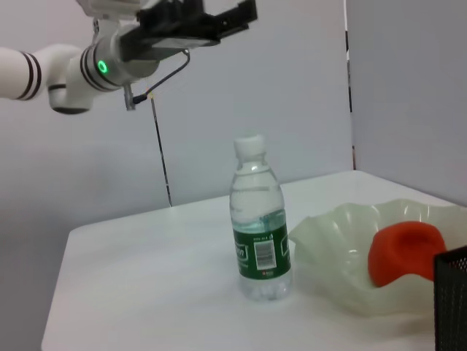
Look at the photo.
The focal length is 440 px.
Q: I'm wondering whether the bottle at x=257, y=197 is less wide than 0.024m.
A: no
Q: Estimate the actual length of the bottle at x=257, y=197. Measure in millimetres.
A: about 177mm
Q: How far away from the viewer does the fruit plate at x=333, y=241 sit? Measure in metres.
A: about 0.55m
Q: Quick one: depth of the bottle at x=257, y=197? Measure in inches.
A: about 18in
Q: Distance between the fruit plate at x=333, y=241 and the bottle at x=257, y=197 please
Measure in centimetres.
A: about 14cm
